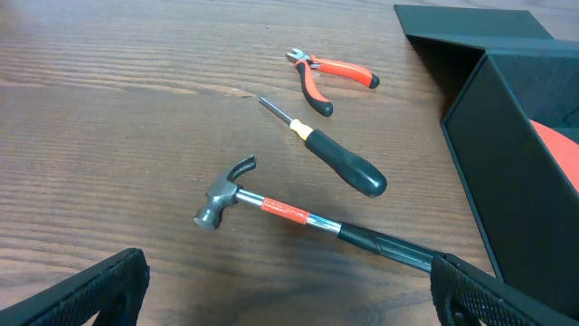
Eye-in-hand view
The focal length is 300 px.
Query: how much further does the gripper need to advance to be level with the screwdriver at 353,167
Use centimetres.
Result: Approximately 13.6 cm.
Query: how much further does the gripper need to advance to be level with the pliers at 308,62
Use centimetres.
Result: Approximately 26.8 cm.
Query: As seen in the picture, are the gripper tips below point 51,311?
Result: No.
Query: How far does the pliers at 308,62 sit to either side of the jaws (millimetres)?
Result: It comes to 19 mm right.
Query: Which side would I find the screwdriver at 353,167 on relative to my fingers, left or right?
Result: Easy: right.
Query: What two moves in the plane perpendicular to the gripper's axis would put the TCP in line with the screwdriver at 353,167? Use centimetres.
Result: Move 4.9 cm right and 3.2 cm down.
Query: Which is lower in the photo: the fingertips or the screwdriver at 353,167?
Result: In the photo, the fingertips appear lower than the screwdriver at 353,167.
